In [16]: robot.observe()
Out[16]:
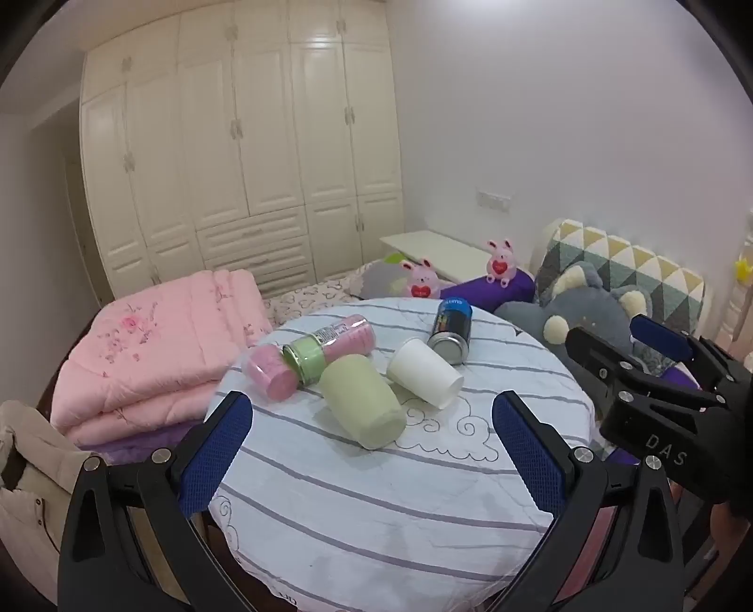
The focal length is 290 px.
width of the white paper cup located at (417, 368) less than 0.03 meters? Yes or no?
no
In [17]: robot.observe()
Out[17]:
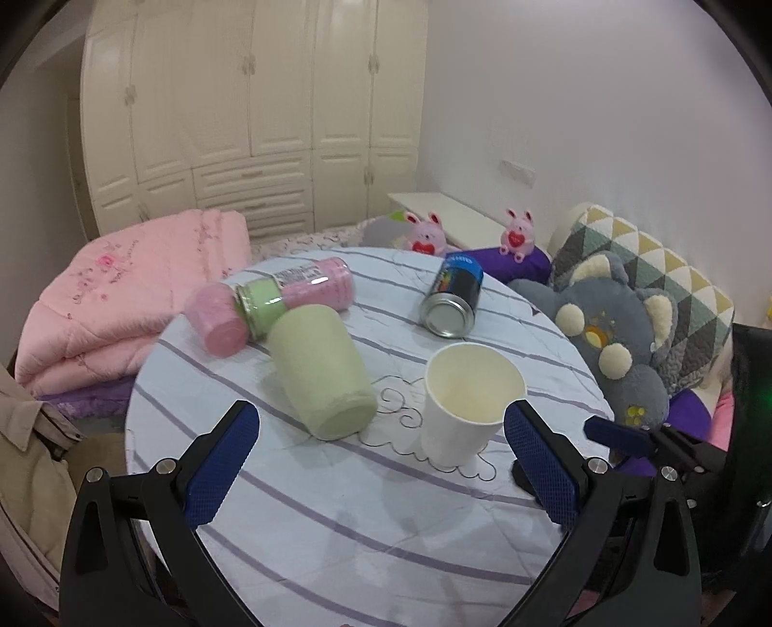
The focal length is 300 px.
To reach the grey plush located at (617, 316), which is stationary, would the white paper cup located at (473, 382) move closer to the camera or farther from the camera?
farther
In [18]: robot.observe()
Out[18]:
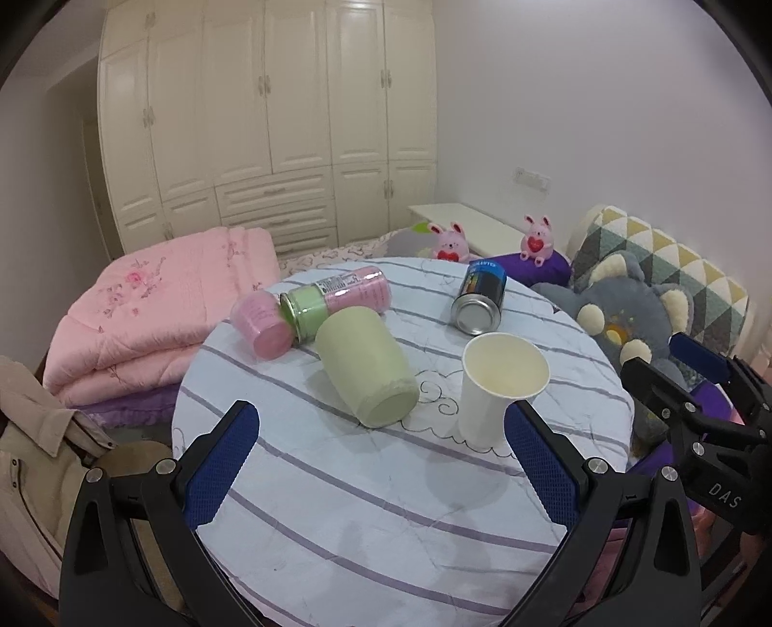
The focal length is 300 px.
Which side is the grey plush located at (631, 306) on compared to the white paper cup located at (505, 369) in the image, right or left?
right
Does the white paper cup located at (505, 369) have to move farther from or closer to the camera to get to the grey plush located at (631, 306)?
farther
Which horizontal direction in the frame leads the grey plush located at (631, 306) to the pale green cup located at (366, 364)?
left
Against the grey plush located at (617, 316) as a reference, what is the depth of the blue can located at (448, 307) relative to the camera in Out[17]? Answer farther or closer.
closer
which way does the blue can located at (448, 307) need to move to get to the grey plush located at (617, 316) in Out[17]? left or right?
right
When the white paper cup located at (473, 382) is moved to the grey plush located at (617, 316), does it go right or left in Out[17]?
right
